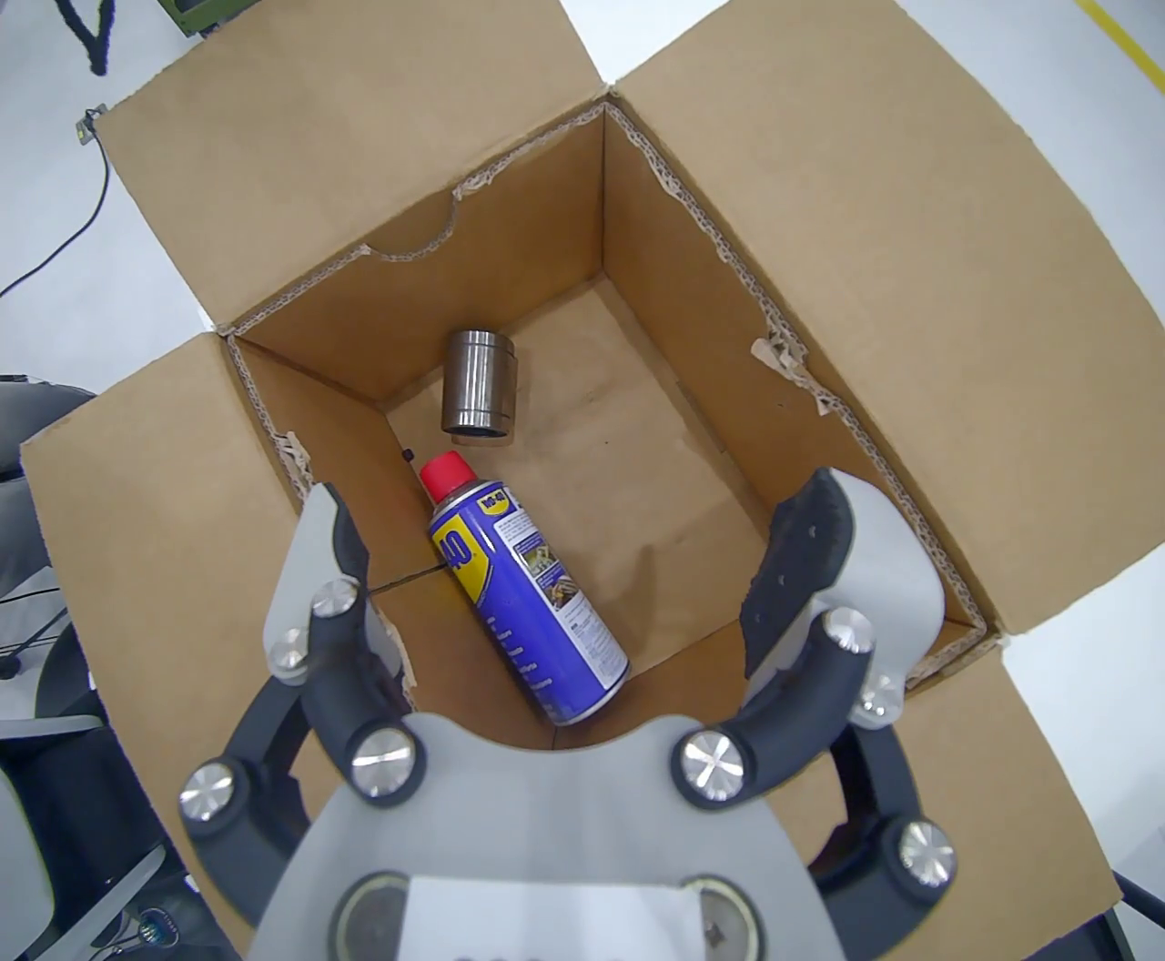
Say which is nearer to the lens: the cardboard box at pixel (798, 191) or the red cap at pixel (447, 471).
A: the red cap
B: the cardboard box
B
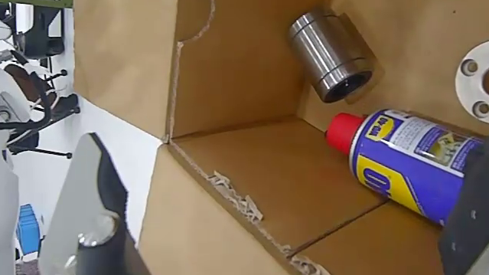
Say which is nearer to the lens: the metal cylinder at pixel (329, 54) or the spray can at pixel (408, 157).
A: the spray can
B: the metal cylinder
A
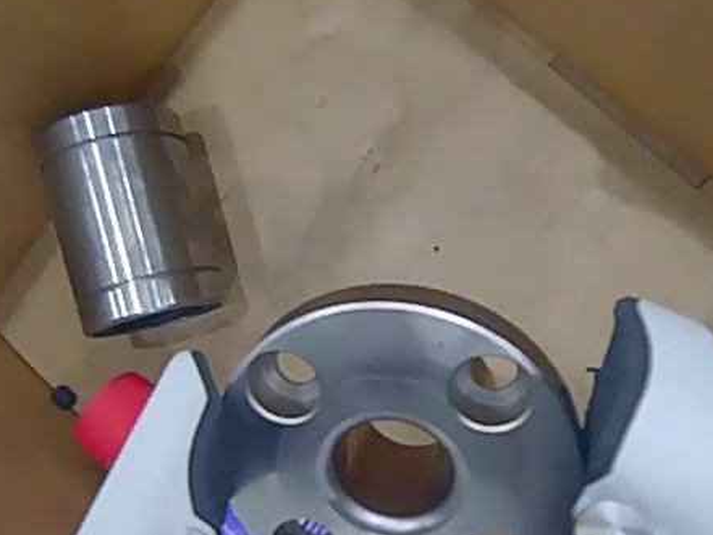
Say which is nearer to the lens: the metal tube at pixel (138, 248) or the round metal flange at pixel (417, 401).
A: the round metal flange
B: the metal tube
A
